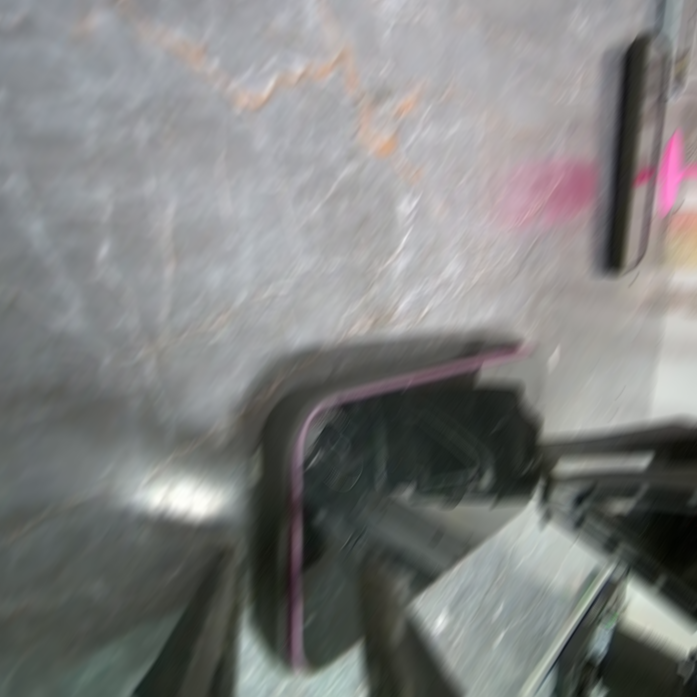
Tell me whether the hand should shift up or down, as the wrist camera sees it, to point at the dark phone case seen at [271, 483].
up

